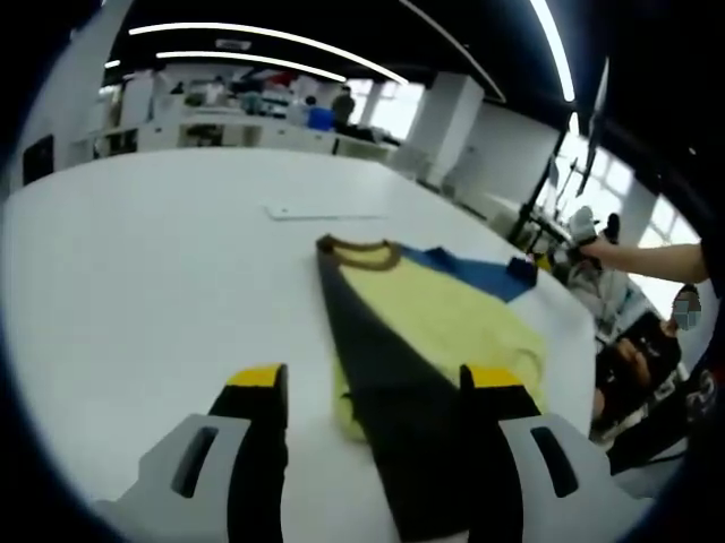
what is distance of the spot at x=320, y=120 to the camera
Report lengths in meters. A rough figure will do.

2.20

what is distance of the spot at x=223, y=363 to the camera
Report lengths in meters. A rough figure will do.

0.15

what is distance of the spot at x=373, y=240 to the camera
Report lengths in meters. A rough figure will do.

0.41

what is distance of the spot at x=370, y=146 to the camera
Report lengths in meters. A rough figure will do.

2.57

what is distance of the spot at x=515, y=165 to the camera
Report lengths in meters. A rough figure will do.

3.74

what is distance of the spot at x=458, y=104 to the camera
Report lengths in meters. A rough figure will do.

3.39

